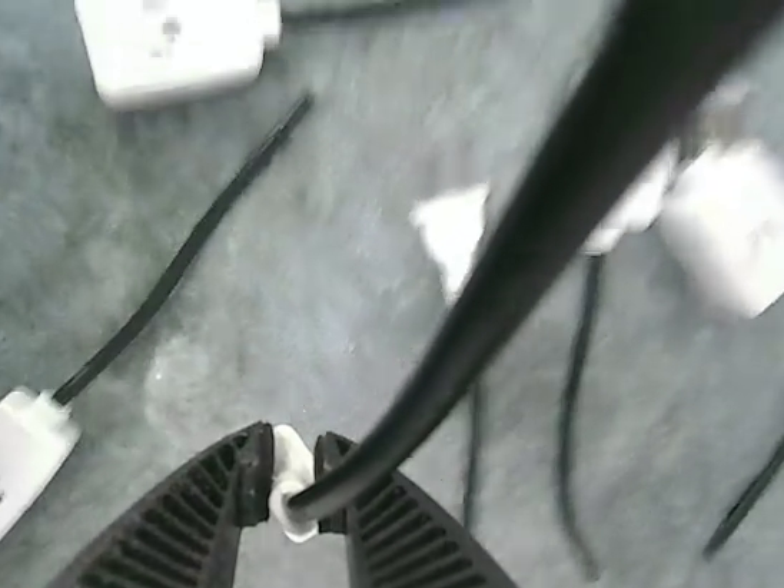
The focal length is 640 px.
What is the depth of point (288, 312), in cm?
22.4
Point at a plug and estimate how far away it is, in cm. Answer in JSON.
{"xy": [286, 469], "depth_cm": 12.8}
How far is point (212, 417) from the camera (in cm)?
23.0
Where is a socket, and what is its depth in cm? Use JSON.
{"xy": [176, 43], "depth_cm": 18.6}
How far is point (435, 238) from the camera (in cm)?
21.5
